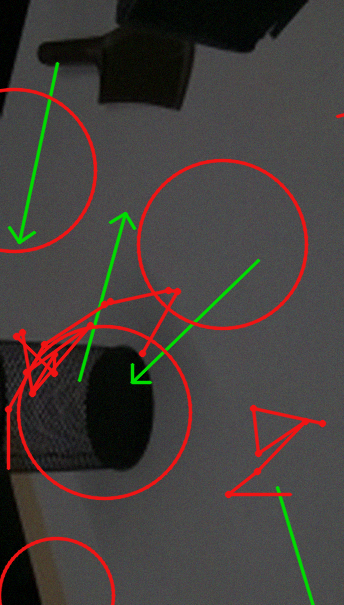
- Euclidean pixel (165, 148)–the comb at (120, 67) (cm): 8.2
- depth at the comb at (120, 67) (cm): 42.8
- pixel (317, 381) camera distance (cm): 26.1
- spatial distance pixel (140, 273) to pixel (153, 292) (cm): 2.4
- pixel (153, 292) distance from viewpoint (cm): 38.0
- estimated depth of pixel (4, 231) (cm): 64.4
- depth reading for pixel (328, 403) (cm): 25.4
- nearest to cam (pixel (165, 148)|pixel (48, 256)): pixel (165, 148)
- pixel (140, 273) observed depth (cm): 39.7
